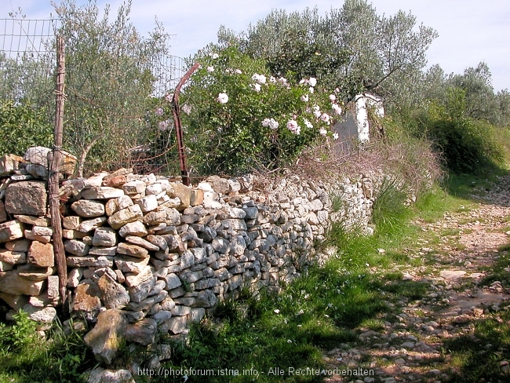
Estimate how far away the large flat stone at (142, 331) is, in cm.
411.7
